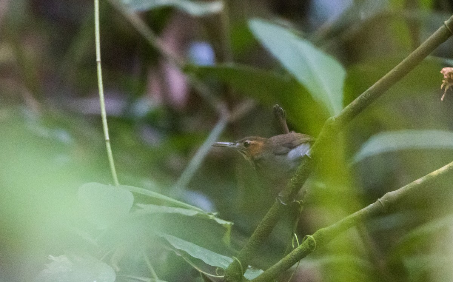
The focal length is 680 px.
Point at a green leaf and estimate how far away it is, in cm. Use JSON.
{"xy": [248, 80], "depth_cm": 78.1}
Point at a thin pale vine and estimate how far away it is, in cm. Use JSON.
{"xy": [199, 156], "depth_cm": 84.6}
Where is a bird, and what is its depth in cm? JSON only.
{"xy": [274, 149], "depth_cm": 64.4}
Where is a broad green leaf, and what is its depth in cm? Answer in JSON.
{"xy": [186, 213], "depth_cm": 48.1}
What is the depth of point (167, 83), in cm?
111.4
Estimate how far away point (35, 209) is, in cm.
50.3
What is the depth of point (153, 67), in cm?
112.9
